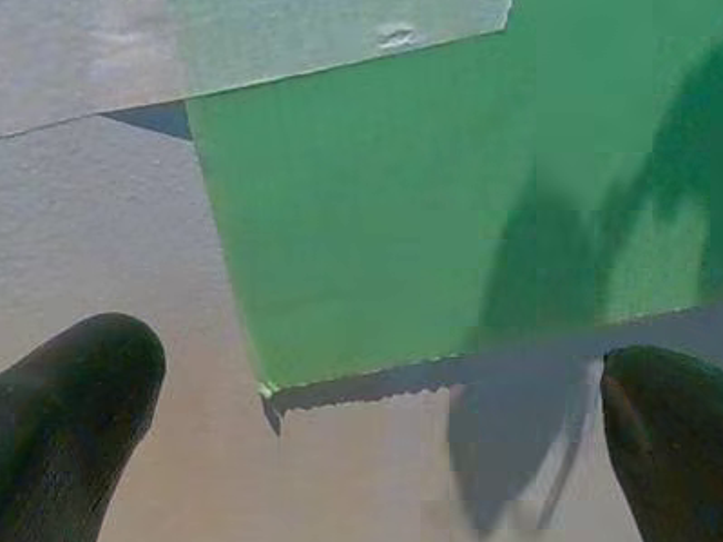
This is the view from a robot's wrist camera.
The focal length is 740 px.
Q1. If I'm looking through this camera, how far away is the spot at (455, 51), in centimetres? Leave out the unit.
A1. 16.2

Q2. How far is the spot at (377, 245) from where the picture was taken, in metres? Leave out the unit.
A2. 0.183

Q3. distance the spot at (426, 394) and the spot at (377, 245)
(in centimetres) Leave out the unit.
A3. 5.3

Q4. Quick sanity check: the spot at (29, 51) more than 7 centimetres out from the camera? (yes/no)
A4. yes

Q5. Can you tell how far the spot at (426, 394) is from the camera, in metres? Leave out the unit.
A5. 0.212

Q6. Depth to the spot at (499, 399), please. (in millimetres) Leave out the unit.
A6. 218

